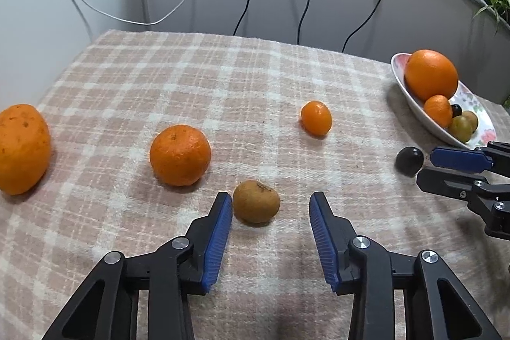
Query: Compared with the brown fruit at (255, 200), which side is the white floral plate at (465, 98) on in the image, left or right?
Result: right
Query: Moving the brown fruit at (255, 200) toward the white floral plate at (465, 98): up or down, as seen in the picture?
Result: up
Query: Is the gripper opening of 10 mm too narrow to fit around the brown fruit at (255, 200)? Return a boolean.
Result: true
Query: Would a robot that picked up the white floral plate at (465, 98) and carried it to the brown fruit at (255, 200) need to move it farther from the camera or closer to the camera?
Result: closer
